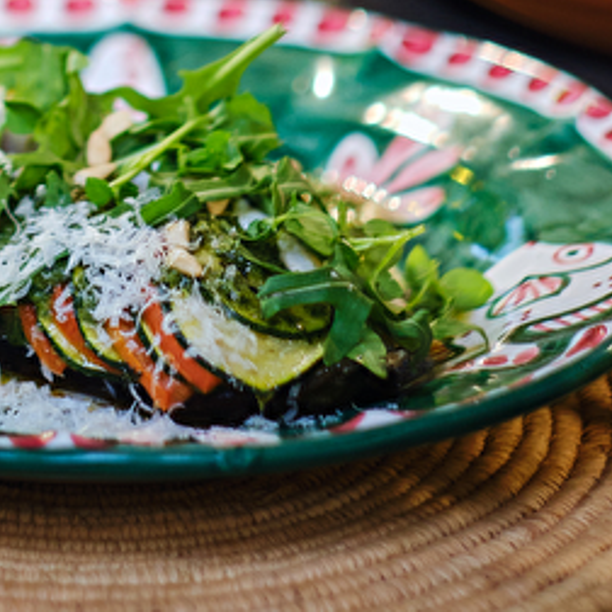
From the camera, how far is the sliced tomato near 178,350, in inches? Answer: 15.6 in
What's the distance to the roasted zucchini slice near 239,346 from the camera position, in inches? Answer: 15.7 in
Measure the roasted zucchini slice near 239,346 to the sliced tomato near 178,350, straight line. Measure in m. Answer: 0.015 m
